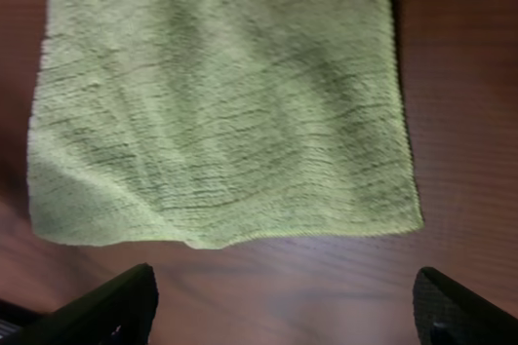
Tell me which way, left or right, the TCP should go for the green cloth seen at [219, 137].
Left
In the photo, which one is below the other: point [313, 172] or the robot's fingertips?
The robot's fingertips
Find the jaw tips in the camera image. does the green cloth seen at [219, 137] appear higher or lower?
Higher
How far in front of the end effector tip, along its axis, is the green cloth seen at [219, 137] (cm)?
9.3 cm
